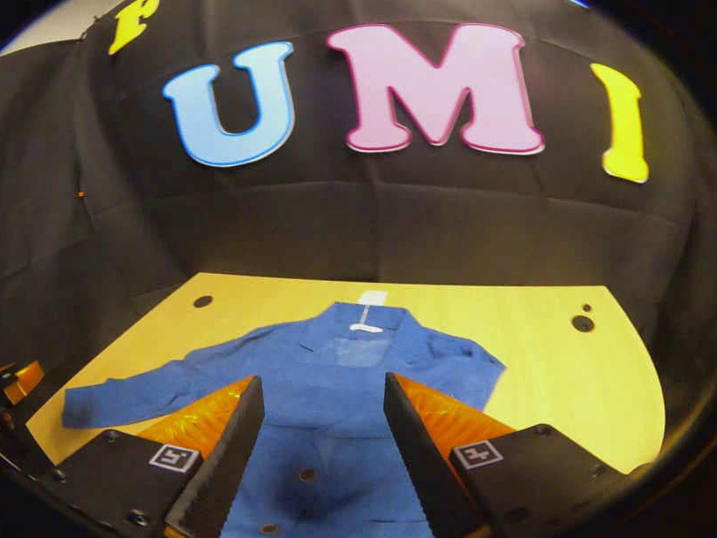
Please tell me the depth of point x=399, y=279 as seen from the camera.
That's 66.2 cm.
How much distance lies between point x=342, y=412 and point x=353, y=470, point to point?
Best guess: 9.7 cm.
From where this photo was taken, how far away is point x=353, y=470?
About 24.4 cm.
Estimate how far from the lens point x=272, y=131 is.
It's 46.8 cm away.
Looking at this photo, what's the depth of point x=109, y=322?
I'd estimate 68.7 cm.
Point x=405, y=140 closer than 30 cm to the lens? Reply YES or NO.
NO
